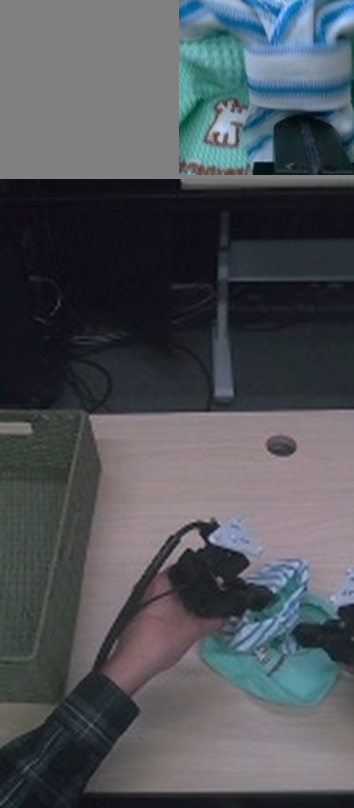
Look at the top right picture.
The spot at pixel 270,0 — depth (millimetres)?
85 millimetres.
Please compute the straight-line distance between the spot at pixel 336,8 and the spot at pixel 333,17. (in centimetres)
0.2 centimetres.
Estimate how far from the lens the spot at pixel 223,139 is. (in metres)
0.141 metres.
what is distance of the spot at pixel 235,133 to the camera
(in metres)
0.142 metres.
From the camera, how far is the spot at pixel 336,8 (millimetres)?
80 millimetres.
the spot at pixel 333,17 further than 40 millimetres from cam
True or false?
True.
